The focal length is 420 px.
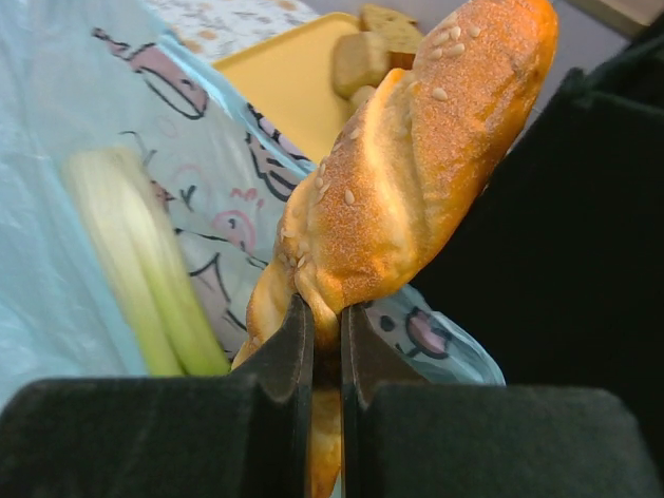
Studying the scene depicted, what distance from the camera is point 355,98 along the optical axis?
473 millimetres

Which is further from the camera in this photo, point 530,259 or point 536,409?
point 530,259

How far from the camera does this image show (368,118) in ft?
0.418

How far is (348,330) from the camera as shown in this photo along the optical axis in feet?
0.352

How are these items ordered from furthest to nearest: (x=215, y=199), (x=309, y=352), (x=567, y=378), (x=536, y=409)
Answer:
(x=215, y=199) → (x=567, y=378) → (x=309, y=352) → (x=536, y=409)

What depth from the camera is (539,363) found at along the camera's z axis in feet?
0.524

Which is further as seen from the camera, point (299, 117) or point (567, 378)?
point (299, 117)

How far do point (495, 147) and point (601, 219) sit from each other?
3.6 cm

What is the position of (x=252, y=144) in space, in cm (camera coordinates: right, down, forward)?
(-3.8, -5.1, 20.2)

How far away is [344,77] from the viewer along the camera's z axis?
0.511m

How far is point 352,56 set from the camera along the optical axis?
1.676 ft

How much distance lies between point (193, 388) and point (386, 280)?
9.5cm

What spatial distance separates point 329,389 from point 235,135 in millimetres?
138

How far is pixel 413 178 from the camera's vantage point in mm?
118

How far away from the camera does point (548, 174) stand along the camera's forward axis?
10.5cm

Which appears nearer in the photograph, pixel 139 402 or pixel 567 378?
pixel 139 402

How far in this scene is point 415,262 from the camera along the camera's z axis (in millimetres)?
125

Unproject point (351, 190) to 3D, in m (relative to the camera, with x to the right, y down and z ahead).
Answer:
(0.006, -0.017, 0.123)

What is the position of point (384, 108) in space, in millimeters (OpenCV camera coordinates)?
(16, -44, 128)

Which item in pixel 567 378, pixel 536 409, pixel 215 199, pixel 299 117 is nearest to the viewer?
pixel 536 409

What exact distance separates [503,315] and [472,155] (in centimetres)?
6.8

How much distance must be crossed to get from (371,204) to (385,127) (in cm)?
2.5

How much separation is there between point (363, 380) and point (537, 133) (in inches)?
2.86
